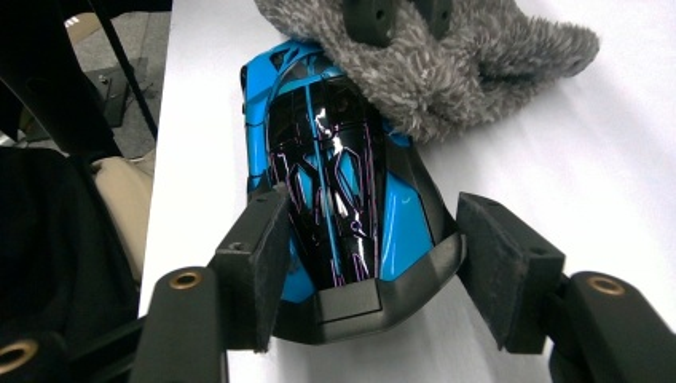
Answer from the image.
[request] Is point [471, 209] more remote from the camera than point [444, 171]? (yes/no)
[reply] No
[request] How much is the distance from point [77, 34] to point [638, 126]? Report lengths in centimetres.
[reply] About 181.6 centimeters
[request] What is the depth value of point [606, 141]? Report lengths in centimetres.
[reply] About 15.4 centimeters
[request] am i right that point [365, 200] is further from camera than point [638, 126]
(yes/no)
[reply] No
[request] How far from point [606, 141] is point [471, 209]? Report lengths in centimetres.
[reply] About 11.4 centimeters
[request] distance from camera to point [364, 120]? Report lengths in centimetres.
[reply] About 10.2 centimeters
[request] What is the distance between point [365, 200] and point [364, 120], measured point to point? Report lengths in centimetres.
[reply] About 2.5 centimeters
